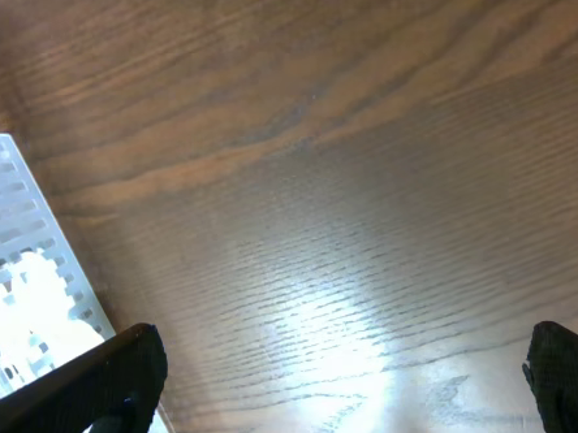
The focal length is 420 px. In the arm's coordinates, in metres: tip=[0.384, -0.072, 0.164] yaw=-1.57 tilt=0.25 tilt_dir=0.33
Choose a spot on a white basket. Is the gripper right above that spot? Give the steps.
White basket: pixel (11, 290)
Spot straight below the gripper: (363, 204)
Offset right in the picture ≈ -0.201 m
Offset up in the picture ≈ -0.046 m
Picture right, in the arm's axes = (cos(yaw), sin(yaw)) = (cos(-1.57), sin(-1.57)) = (0.001, -1.000)
Picture up, in the arm's axes = (-sin(yaw), cos(yaw)) = (1.000, 0.001)
Move = offset right × picture right + offset up × picture up = -0.201 × (0.001, -1.000) + (-0.046) × (1.000, 0.001) = (-0.046, 0.201) m
Target = tip + move = (0.384, -0.072) + (-0.046, 0.201) = (0.338, 0.129) m
Distance to move = √((-0.046)² + 0.201²) = 0.206 m
Lined up (within 0.02 m)? 0.206 ≥ 0.02, so no
